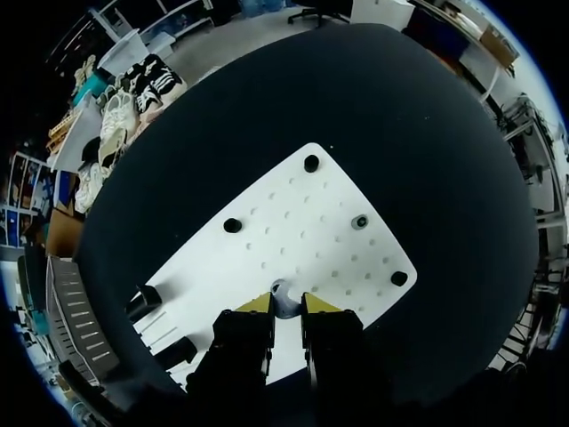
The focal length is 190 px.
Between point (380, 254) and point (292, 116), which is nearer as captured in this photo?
point (380, 254)

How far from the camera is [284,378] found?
14.2cm

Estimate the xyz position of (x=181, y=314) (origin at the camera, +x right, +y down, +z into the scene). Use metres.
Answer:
(-0.105, 0.090, 0.148)

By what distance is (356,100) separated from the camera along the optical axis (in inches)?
6.44

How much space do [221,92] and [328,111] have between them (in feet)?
0.431

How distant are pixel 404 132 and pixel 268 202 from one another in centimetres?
16.1

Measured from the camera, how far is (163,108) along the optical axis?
0.378 m

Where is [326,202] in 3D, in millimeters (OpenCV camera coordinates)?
(31, -17, 148)

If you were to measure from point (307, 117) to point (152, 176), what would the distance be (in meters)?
0.185

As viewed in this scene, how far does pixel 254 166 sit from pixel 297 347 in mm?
167

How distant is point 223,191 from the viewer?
163mm

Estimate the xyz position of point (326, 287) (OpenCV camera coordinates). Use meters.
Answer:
(0.031, 0.052, 0.142)

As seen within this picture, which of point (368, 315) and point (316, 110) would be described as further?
point (316, 110)

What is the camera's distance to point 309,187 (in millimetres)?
150

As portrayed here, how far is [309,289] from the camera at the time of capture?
0.468 ft

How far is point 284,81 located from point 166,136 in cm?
15.6

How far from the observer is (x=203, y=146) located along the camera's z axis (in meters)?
0.170

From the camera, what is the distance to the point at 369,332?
142 mm

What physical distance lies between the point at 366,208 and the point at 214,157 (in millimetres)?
149

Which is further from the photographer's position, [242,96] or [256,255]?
[242,96]

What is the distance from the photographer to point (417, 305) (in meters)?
0.140
